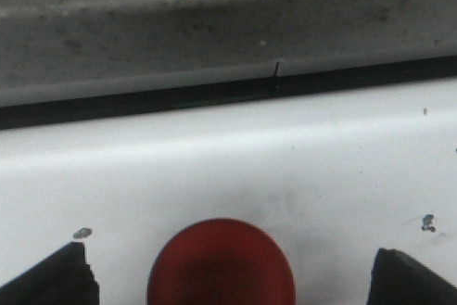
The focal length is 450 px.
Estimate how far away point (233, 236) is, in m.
0.120
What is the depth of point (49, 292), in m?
0.086
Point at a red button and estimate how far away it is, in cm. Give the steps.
Location: (222, 292)
Opposite edges: (147, 297), (295, 297)
Apparent size = 295 − 147 = 148 px
Actual size ≈ 3.8 cm
Depth = focal length × actual size / apparent size = 450 × 3.8 / 148 = 11.6 cm
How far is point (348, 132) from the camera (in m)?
0.205
